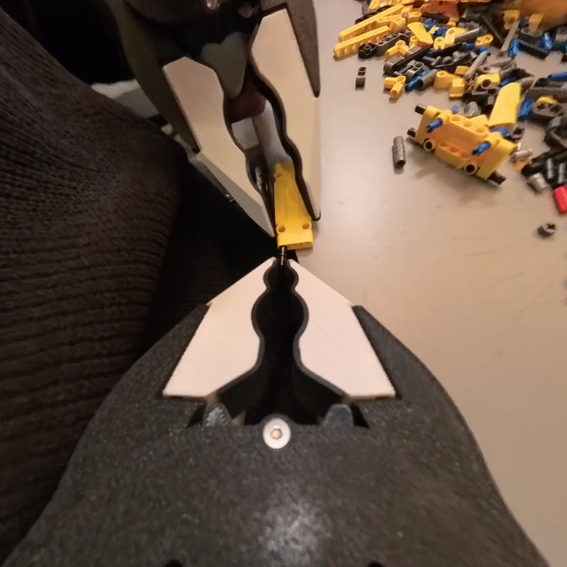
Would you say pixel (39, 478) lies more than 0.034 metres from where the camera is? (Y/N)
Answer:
Y.
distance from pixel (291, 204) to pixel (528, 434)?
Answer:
0.168 metres.
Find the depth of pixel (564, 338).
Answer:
0.114 metres.
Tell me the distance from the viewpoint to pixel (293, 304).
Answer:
0.108 metres.
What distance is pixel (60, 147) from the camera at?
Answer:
0.115 metres.
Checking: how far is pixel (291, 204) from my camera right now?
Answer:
0.164 metres.
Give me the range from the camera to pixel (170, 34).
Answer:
0.117 metres.
